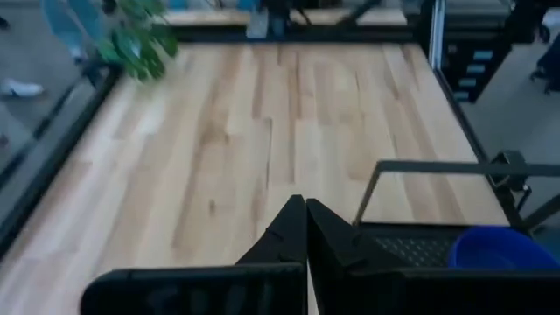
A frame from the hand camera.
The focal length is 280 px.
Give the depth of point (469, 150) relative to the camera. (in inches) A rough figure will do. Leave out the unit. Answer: 20
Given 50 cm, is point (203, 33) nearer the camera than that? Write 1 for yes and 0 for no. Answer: 0
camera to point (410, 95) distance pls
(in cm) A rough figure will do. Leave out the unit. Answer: 59
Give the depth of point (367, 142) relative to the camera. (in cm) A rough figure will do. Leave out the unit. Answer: 52
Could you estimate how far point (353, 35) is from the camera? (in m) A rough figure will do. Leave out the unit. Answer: 0.72
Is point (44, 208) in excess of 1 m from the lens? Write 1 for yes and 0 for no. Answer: 0
